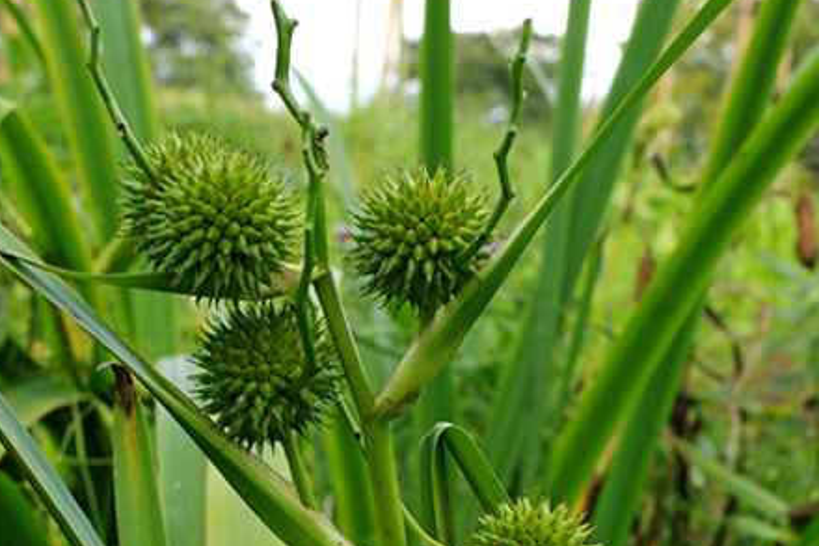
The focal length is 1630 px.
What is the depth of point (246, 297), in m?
0.194
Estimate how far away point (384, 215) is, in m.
0.196
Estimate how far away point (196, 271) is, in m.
0.191
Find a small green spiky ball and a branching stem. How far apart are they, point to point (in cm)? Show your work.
Small green spiky ball: pixel (211, 217), depth ≈ 18.9 cm
Branching stem: pixel (107, 86), depth ≈ 19.2 cm
Offset in the image plane ≈ 2.0 cm
Depth offset = 19.2 - 18.9 = 0.3 cm
Distance = √(offset in the image plane² + depth offset²) = √(2.0² + 0.3²) = 2.0 cm
